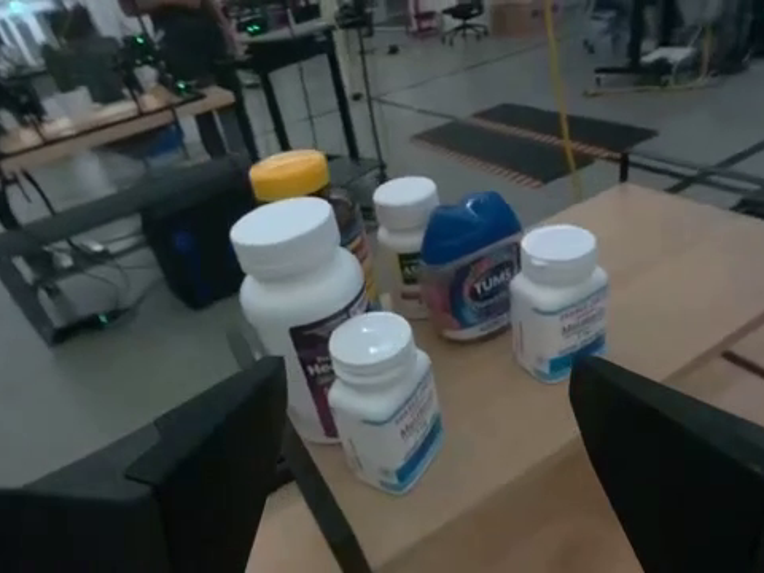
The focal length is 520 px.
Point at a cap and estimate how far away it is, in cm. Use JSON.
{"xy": [288, 175], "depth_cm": 29.4}
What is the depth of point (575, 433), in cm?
27.9
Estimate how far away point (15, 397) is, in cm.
206.4
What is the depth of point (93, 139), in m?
2.11
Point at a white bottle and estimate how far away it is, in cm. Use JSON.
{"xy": [561, 284], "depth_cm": 27.3}
